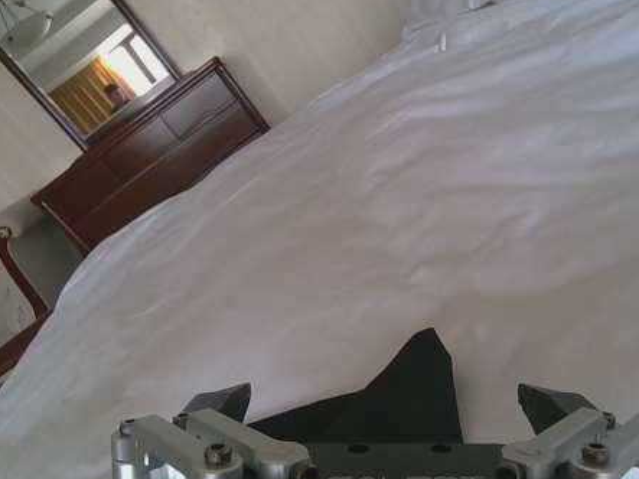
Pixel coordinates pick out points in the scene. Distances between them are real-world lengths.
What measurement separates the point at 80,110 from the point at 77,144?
187mm

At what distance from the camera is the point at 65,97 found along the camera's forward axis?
3161 mm

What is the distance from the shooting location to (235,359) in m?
0.444

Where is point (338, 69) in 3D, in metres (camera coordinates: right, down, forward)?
(0.114, -0.977, 3.319)

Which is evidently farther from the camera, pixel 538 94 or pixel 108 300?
pixel 108 300

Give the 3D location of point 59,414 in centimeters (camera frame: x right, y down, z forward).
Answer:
(-26.3, 17.9, 58.4)

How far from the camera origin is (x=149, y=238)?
1130 mm

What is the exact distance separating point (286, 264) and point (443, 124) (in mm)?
218

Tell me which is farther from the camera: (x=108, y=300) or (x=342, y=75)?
(x=342, y=75)

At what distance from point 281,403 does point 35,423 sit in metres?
0.381

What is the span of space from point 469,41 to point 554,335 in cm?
73.4

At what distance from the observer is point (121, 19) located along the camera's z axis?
3.091m

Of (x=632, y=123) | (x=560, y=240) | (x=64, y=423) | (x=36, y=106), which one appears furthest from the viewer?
(x=36, y=106)

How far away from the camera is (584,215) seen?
1.062 ft

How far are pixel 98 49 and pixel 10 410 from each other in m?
2.769

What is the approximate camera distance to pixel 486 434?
0.800ft

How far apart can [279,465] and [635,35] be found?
19.67 inches

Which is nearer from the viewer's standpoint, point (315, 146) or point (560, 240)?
point (560, 240)

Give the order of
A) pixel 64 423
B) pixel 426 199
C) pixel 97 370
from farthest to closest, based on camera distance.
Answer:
pixel 97 370
pixel 64 423
pixel 426 199

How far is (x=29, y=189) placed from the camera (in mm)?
3307

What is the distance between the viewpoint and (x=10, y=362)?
152.4 centimetres

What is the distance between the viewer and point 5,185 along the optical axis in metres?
3.288

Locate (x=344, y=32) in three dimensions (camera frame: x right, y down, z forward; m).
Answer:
(0.144, -1.174, 3.264)
